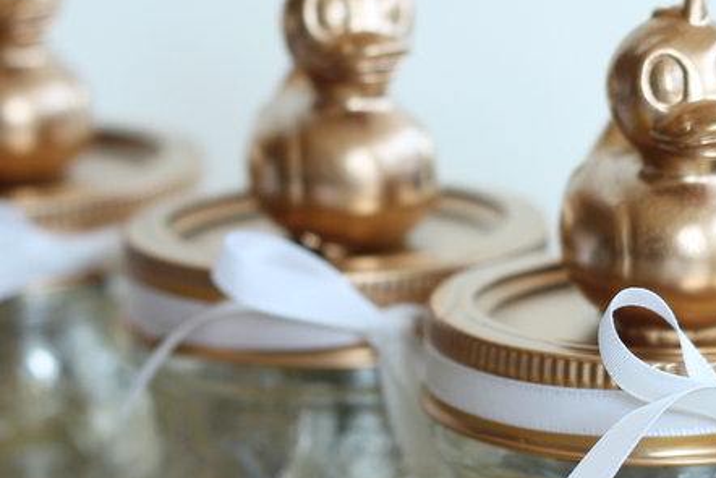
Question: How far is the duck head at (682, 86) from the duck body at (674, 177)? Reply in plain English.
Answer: I'd say 1.4 centimetres.

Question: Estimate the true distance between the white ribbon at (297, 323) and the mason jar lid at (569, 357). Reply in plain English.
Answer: 6.4 centimetres

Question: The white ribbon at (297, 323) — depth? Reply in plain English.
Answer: 39.4 centimetres, roughly.

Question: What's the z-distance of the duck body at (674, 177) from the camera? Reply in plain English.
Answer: 35.6 centimetres or so.

